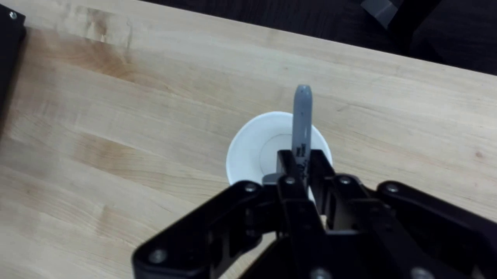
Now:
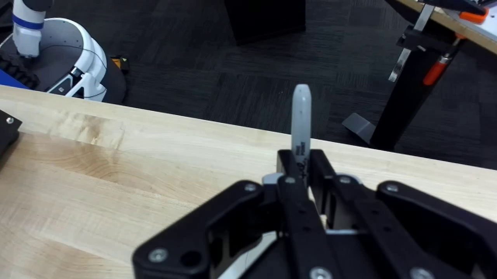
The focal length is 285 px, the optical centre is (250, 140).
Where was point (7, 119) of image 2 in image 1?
[10, 14]
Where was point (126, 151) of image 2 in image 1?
[137, 49]
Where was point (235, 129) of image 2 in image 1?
[246, 28]
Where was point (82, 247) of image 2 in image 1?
[114, 139]
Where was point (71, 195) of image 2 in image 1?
[94, 93]
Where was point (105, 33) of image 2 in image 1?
out of view
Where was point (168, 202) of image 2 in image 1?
[184, 101]
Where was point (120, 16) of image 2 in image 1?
out of view
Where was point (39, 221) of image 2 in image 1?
[70, 116]
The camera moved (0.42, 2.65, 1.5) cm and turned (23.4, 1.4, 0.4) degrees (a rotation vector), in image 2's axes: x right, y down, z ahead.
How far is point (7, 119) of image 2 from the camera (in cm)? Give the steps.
Match in image 1: (10, 14)
Lens distortion: small
With the camera's turn undone = (10, 14) rotated by (-23.4, -1.4, -0.4) degrees = (19, 138)
Parallax in y = 138 - 119 = 19 px
Pixels from centre = 138 - 140 = -2 px
Depth = (focal length * move down - pixels from centre * move ahead) / parallax = (285 * 2.65 - (-2) * 1.5) / 19 = (755.25 - (-3)) / 19 = 758.25 / 19 = 39.9 cm
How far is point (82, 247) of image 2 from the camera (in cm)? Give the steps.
Match in image 1: (114, 139)
Lens distortion: small
With the camera's turn undone = (114, 139) rotated by (-23.4, -1.4, -0.4) degrees = (93, 264)
Parallax in y = 264 - 247 = 17 px
Pixels from centre = 264 - 140 = 124 px
Depth = (focal length * move down - pixels from centre * move ahead) / parallax = (285 * 2.65 - 124 * 1.5) / 17 = (755.25 - 186) / 17 = 569.25 / 17 = 33.5 cm
